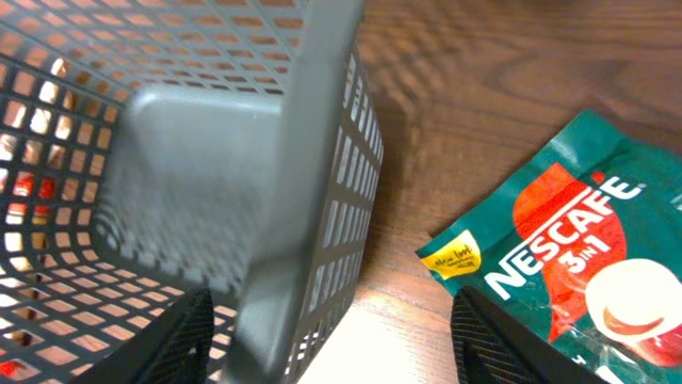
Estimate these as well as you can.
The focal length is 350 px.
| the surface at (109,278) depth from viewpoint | 379 millimeters |
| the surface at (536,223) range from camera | 284 millimeters |
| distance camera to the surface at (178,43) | 316 millimeters |
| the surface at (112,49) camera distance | 346 millimeters |
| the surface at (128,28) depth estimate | 302 millimeters |
